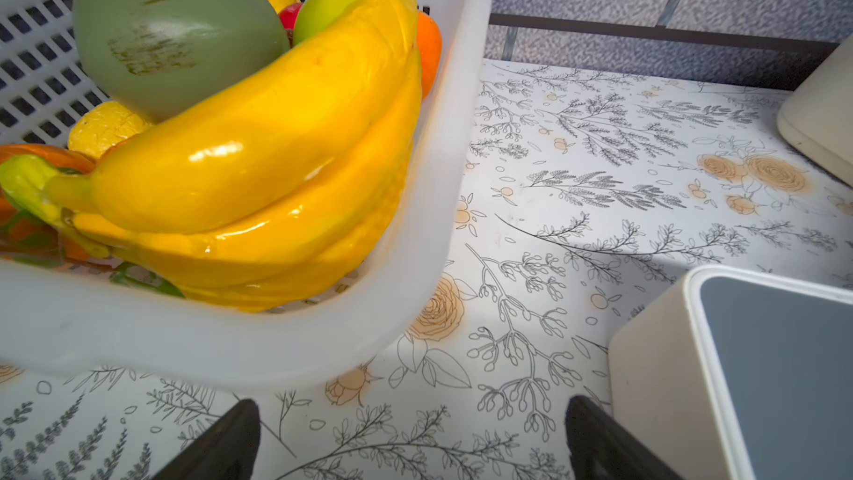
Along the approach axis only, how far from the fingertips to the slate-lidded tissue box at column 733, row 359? 1.5 cm
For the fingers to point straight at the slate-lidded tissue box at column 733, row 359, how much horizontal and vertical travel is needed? right by 11.1 cm, up by 0.3 cm
